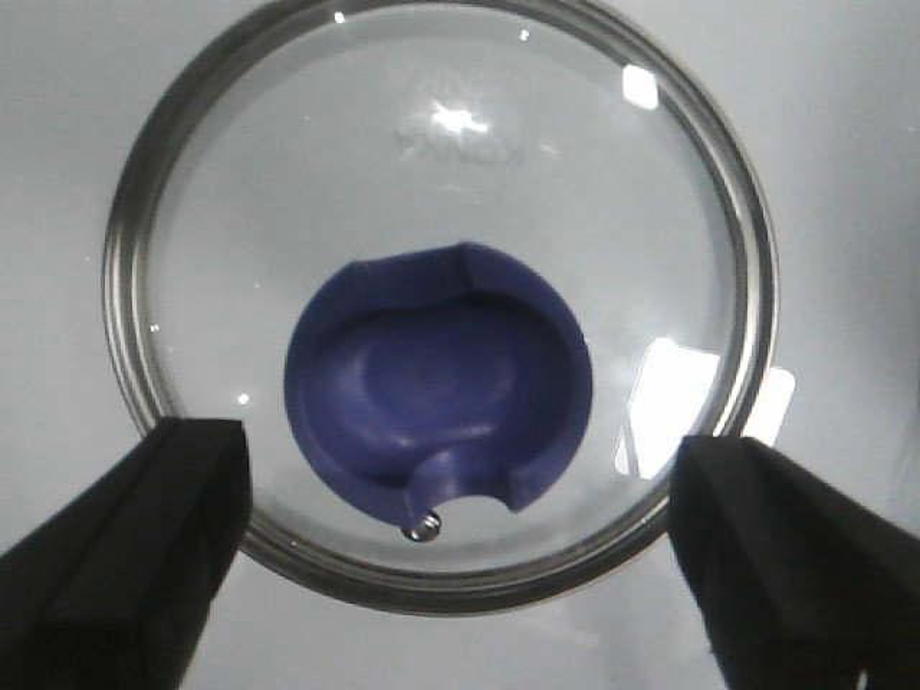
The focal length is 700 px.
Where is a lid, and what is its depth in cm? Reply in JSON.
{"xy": [522, 132], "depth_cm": 18.4}
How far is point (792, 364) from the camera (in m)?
0.199
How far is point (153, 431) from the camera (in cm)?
9.8
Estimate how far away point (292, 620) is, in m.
0.219
